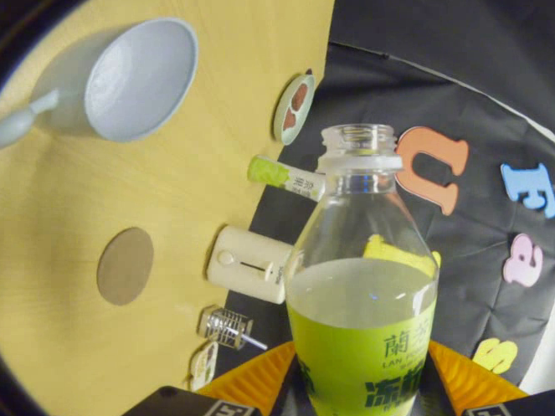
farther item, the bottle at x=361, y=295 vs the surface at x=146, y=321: the surface at x=146, y=321
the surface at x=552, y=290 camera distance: 66.5 cm
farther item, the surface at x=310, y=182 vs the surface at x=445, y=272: the surface at x=445, y=272
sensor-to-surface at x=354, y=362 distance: 7.8 cm
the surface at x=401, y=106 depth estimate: 79.1 cm
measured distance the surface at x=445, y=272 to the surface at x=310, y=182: 58.0 cm
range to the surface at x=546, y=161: 76.0 cm
